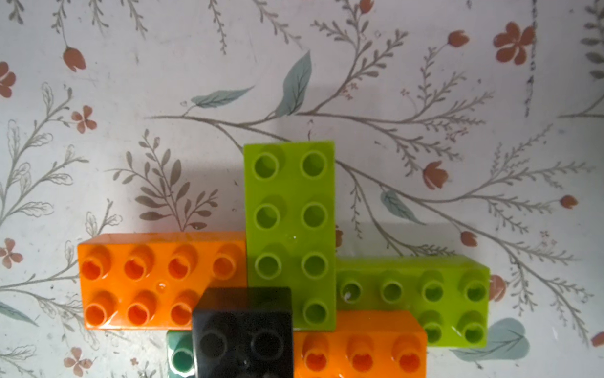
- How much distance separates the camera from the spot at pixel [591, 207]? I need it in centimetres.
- The depth is 16.5 cm.
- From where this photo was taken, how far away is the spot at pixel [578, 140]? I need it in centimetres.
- The depth is 16.3 cm.
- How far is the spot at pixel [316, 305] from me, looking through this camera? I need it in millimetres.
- 113 mm.
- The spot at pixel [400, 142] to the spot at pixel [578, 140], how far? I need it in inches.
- I'd say 3.0 in.
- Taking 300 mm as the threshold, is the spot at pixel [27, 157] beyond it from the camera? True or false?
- False
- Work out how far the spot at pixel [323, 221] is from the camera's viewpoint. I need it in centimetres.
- It's roughly 11.1 cm from the lens.
